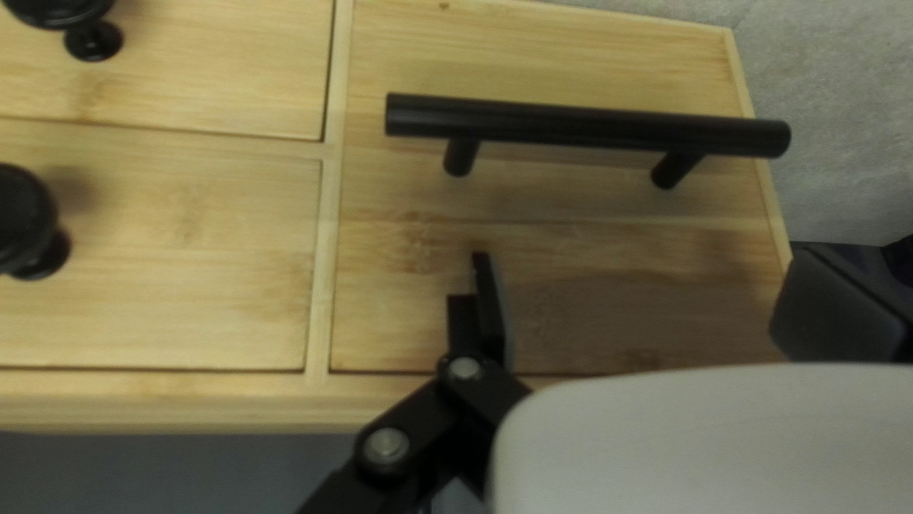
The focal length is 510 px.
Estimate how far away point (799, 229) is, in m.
0.441
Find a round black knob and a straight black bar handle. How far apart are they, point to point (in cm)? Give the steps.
Round black knob: pixel (33, 240), depth: about 13.2 cm
Straight black bar handle: pixel (464, 120), depth: about 15.0 cm
Difference across the image: about 11.7 cm
Depth difference = 15.0 - 13.2 = 1.8 cm
Distance = sqrt(difference across the image^2 + depth difference^2) = sqrt(11.7^2 + 1.8^2) = 11.8 cm
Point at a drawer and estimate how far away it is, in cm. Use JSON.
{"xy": [176, 293], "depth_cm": 14.7}
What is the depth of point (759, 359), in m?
0.167
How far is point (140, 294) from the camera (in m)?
0.145
